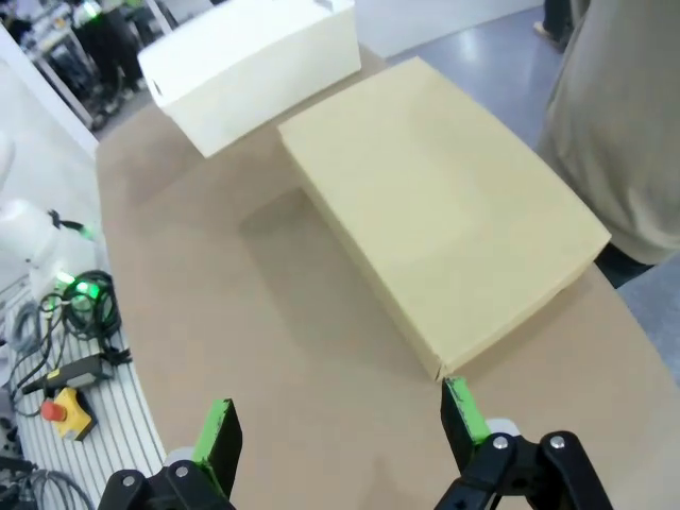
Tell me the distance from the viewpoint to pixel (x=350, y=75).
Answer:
about 649 millimeters
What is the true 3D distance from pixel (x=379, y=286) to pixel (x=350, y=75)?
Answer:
about 458 millimeters
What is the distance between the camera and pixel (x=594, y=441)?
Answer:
about 336 millimeters
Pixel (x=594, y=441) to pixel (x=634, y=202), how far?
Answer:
about 327 millimeters
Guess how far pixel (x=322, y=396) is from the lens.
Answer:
about 424 millimeters
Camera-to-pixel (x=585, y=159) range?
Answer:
about 472 millimeters
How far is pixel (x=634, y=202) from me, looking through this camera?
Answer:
about 427 millimeters
